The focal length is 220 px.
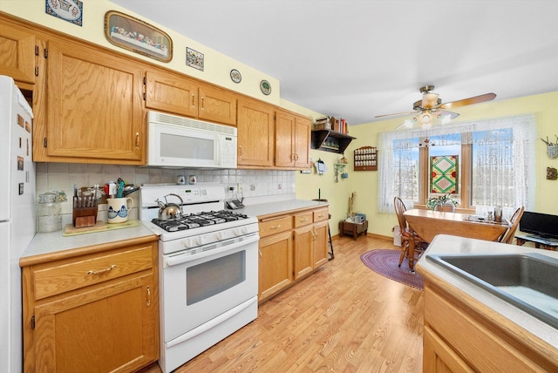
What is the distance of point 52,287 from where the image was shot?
1.08 meters

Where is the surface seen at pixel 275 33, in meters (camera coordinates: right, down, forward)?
(-0.03, -1.32, 1.91)

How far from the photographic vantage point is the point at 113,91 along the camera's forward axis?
151 cm

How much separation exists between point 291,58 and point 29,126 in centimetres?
212

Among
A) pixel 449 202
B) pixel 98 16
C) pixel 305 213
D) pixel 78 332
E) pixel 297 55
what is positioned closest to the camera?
pixel 78 332

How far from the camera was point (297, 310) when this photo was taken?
216 cm

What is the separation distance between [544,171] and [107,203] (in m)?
5.17

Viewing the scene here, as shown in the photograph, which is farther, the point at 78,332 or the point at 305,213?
the point at 305,213

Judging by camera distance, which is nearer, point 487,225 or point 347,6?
point 347,6

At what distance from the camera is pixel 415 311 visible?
2139 millimetres

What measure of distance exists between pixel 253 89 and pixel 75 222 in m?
2.04

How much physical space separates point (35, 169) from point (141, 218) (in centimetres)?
69

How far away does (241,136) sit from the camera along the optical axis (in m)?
2.27

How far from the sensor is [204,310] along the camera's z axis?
1.59 metres

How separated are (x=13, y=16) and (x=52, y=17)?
0.89ft

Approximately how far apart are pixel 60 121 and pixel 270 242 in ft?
5.87

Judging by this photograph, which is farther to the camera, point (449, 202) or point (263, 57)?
point (449, 202)

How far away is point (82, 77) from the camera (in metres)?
1.40

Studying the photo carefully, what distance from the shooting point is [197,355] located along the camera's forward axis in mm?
1590

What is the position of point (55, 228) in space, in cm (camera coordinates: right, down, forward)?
(-147, 28, 145)

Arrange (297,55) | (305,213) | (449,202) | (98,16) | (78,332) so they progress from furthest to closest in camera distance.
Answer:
(449,202) > (305,213) > (297,55) > (98,16) > (78,332)

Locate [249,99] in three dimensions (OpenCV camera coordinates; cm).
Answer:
(-31, -92, 234)

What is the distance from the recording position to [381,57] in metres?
2.23
